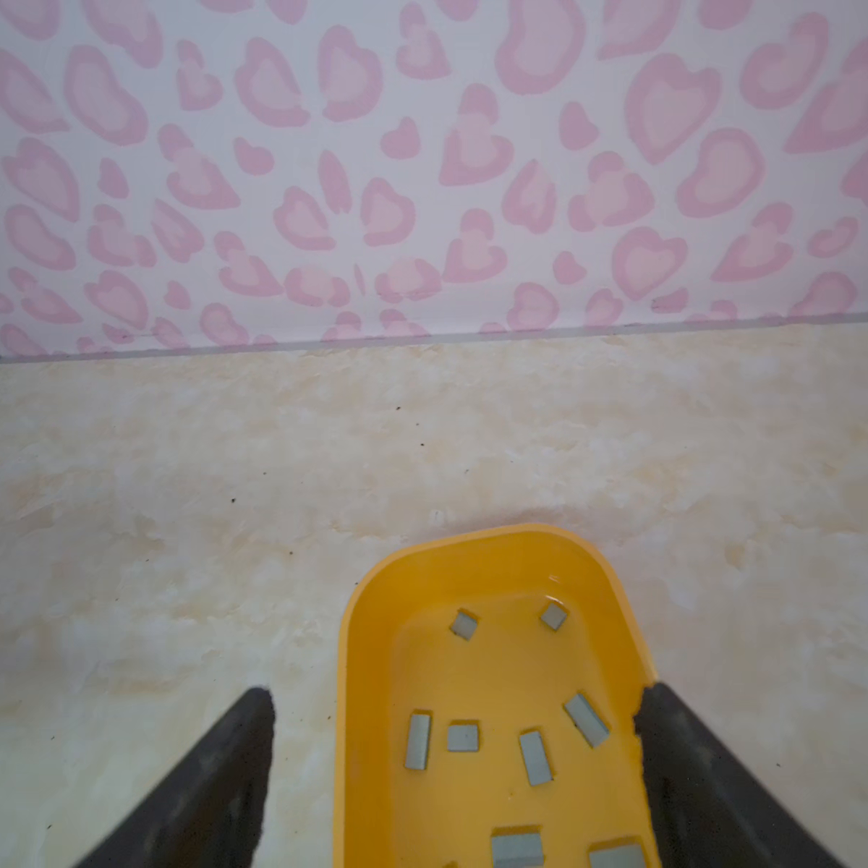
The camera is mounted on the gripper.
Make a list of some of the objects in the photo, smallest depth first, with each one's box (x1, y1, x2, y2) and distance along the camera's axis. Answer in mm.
small gray block: [519, 731, 553, 786]; 276 mm
small gray block: [563, 692, 609, 748]; 292 mm
small gray block: [447, 724, 480, 752]; 292 mm
small gray block: [405, 713, 431, 770]; 298 mm
yellow plastic tray: [333, 524, 660, 868]; 315 mm

